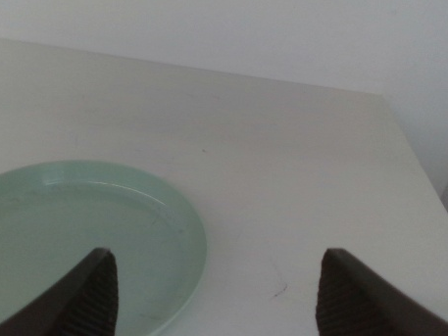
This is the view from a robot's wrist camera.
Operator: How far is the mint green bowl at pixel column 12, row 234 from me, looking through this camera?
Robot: Approx. 32.2 centimeters.
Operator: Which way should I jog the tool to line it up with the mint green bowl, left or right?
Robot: Left.
